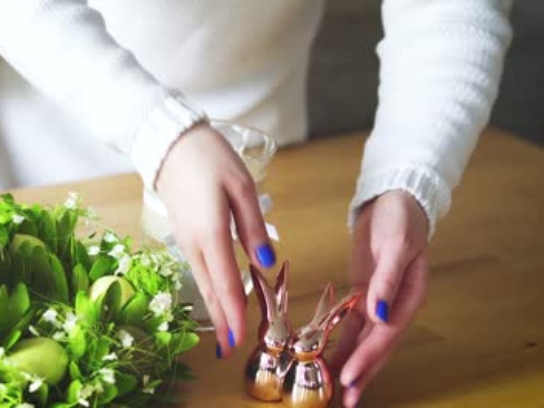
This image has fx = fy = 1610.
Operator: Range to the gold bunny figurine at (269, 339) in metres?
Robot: 1.15 metres
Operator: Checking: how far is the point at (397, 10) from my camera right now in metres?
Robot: 1.46 metres
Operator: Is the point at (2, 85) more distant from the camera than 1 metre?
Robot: yes
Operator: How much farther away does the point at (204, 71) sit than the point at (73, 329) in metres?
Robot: 0.53 metres
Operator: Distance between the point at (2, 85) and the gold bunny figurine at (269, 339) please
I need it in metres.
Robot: 0.61 metres
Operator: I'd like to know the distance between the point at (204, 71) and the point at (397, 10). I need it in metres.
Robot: 0.23 metres
